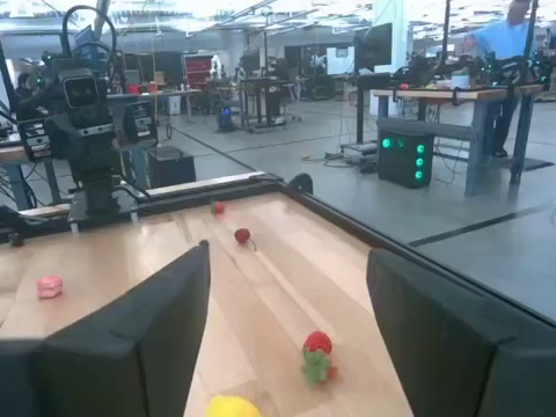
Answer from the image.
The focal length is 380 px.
A string stretched from the spot at column 175, row 51 to the spot at column 316, row 43 would measure 1.74m.
A string stretched from the strawberry @ column 317, row 355 to the spot at column 107, row 180 would measure 0.53m.
A string stretched from the spot at column 147, row 44 to the spot at column 463, row 129 would measure 3.50m.
A string stretched from the spot at column 181, row 118 to the spot at column 397, row 31 would measure 2.62m.
Along the camera's viewing axis, the strawberry @ column 317, row 355 is 0.32m out.
The distance from the camera to the spot at column 147, row 44 comes out to 4.34m.
